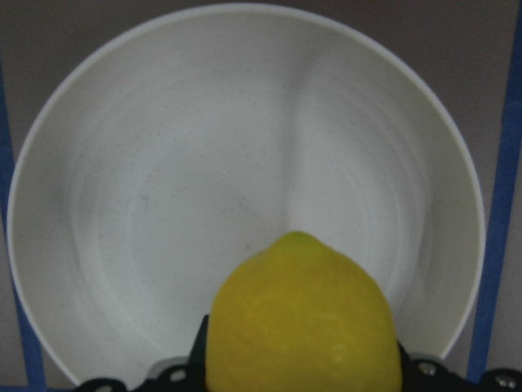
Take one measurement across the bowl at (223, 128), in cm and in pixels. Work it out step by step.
Physical size ≈ 18.9 cm
Opposite edges: (8, 211), (473, 167)
Size in pixels = √((473 − 8)² + (211 − 167)²) = 467 px
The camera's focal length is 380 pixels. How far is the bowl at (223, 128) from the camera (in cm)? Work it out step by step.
Depth = focal length × physical size / size in pixels = 380 × 18.9 / 467 = 15.4 cm
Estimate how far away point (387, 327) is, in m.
0.11
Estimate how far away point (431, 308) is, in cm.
17.4
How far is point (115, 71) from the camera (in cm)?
14.8
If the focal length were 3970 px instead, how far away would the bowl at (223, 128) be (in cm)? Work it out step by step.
Depth = focal length × physical size / size in pixels = 3970 × 18.9 / 467 = 160.7 cm
